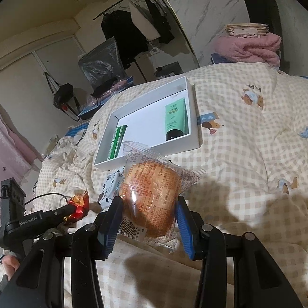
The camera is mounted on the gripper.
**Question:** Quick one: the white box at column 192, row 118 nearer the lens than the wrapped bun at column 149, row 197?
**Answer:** No.

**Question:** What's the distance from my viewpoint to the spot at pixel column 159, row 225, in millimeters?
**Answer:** ~104 mm.

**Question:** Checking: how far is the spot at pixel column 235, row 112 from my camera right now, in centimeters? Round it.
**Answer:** ~27 cm.

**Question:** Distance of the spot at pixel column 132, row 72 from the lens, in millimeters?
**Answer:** ~1632 mm.

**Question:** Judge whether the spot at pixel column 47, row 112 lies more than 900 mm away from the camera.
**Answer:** Yes.

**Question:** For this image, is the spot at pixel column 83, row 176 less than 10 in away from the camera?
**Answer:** No.

